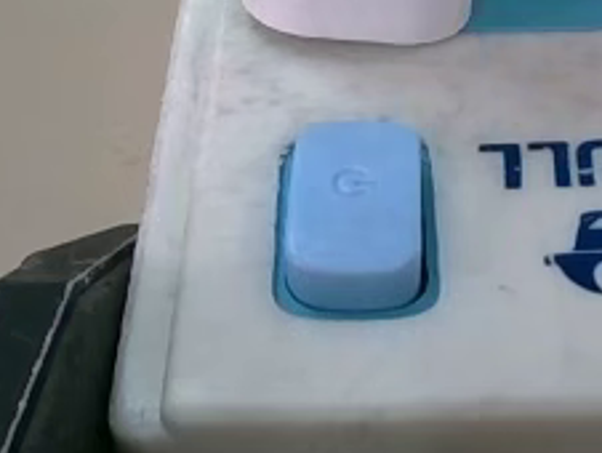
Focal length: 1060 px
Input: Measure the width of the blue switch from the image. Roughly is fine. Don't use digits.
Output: One centimetre
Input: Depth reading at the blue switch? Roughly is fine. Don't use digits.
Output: Eight centimetres
